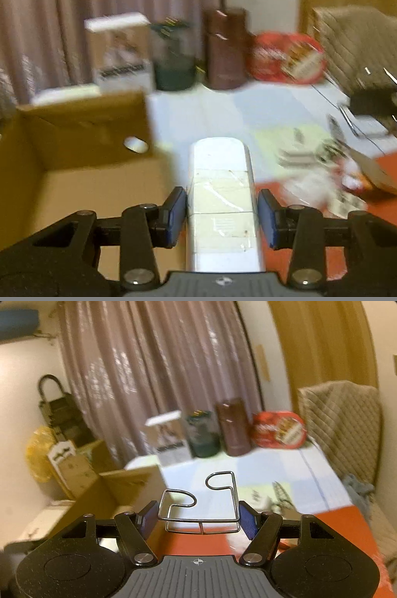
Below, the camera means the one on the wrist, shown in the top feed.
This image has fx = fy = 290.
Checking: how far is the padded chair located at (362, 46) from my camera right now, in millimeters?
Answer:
The depth is 819 mm.
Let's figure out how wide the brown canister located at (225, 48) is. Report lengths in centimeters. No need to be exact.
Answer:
About 11 cm, judging by the image.
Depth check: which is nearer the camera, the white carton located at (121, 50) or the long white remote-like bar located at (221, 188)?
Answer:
The long white remote-like bar, by the look of it.
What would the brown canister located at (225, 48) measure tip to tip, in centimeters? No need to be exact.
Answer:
About 20 cm, I think.
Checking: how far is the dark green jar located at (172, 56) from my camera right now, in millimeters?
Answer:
Estimated at 652 mm.
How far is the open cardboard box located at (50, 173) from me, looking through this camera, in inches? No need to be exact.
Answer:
17 in, roughly.
